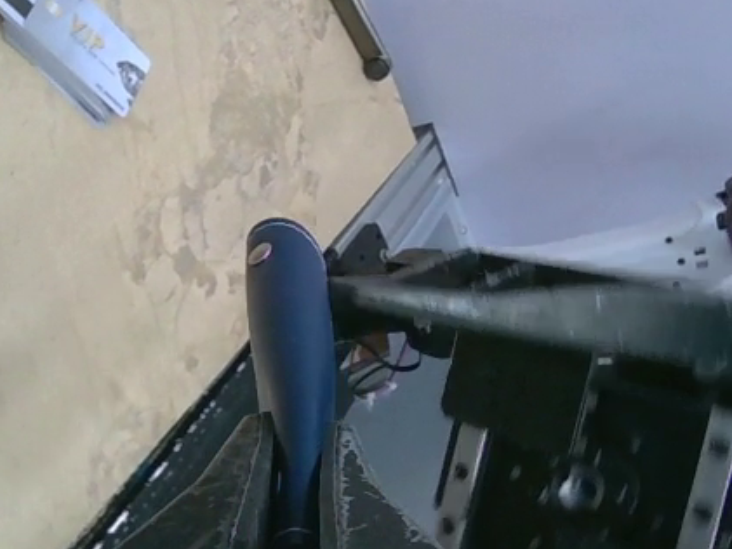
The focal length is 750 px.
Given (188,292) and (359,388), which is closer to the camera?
(188,292)

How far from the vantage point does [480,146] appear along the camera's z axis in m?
0.89

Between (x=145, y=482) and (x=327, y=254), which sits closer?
(x=145, y=482)

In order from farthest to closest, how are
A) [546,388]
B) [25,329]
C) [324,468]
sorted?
1. [25,329]
2. [546,388]
3. [324,468]

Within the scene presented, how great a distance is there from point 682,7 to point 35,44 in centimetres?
57.4

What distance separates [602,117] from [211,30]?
0.43 metres

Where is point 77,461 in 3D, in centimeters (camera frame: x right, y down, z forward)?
(-18.4, 11.9, 46.4)

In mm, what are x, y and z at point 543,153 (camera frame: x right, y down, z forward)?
(201, -137, 867)

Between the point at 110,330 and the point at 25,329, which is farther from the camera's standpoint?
the point at 110,330

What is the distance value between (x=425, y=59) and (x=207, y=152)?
35.7 centimetres

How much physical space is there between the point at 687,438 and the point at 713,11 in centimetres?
61.1

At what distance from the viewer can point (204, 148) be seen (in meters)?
0.59

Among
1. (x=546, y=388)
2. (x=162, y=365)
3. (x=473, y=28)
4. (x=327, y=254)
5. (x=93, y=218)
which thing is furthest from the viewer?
(x=473, y=28)

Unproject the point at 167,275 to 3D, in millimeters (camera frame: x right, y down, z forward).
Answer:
(-146, 1, 546)

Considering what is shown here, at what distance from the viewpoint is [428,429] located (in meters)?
0.82

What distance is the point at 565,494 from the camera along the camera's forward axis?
0.784 ft

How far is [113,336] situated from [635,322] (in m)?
0.38

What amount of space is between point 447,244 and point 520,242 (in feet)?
0.33

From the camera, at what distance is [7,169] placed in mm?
448

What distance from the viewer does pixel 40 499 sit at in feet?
1.44

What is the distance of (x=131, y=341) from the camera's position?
51.1 centimetres

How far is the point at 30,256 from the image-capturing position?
0.45 meters

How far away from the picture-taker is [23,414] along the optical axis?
1.434 feet
